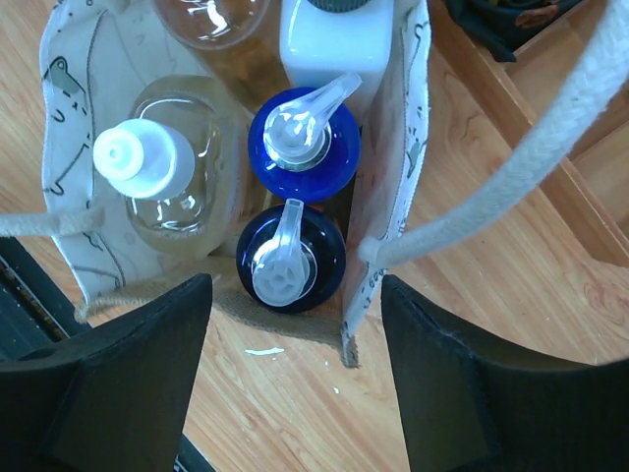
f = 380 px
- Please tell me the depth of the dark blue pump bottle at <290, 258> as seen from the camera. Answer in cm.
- ~14.6 cm
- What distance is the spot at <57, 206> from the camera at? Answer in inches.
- ~6.3 in
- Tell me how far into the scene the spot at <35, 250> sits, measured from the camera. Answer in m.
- ~0.338 m
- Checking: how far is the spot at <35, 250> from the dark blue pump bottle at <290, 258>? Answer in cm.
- ~30.6 cm
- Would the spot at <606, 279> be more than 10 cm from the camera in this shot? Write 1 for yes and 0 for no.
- 1
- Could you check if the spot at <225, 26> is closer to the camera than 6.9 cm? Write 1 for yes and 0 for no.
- 0
